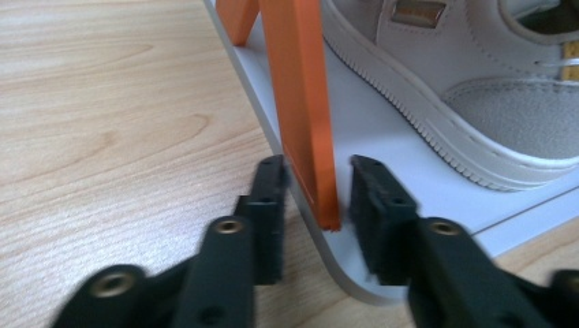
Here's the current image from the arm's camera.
what depth is the orange post at pixel [301, 101] at
Answer in cm. Number only. Answer: 7.9
Give the depth of the point at [387, 239] relative to the camera. Answer in cm. Number only. Answer: 7.0
Is the point at [430, 151] nearer than 9cm to the camera or not? Yes or no? Answer: No
How far is the point at [187, 82] beyond the point at [482, 66] as seen from the camera? Answer in cm. Number only. Answer: 4.3
Compare the point at [486, 217] with the point at [384, 213]: which one is closer to the camera? Answer: point at [384, 213]
What distance is there between the orange post at pixel [301, 101] and the point at [482, 66]? Answer in cm. Number only. Answer: 8.1
